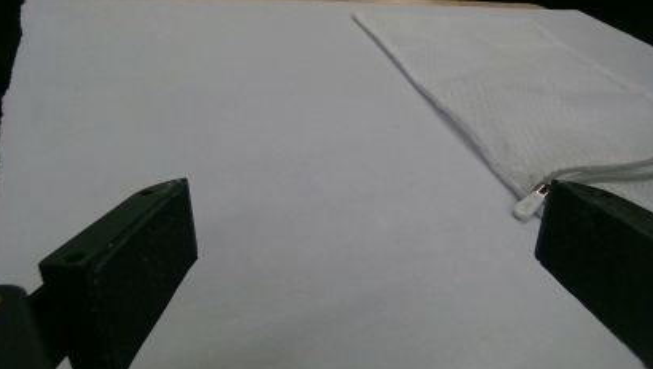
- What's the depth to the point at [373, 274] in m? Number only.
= 0.171
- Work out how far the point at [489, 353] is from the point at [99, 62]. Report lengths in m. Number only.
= 0.324
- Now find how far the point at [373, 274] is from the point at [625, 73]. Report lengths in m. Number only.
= 0.473
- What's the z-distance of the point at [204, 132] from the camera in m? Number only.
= 0.228
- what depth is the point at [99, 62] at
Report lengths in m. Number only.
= 0.268
